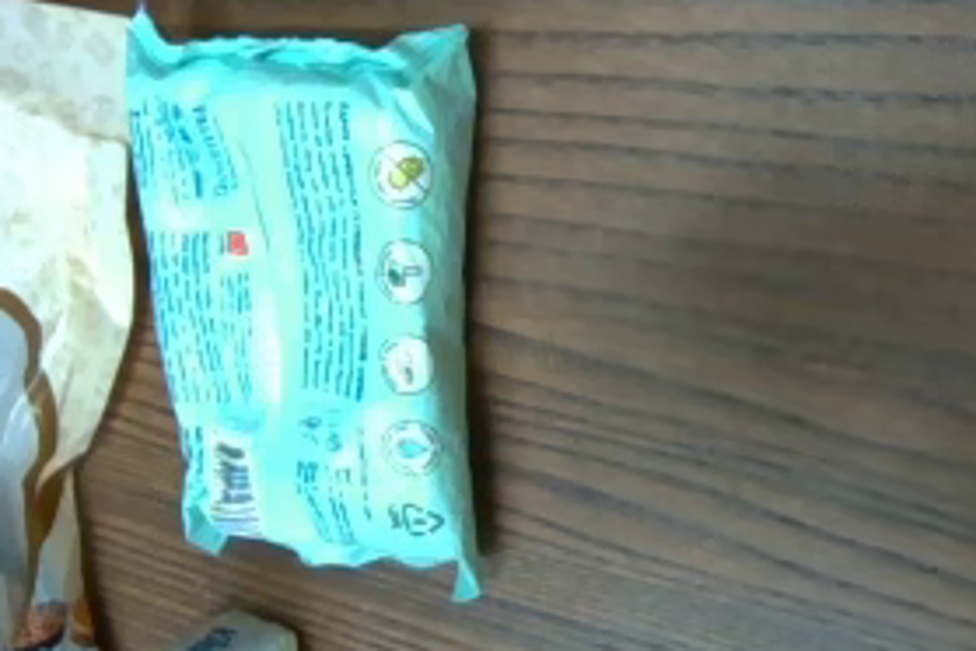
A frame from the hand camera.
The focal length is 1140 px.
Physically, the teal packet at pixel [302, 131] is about 0.115 m in length.
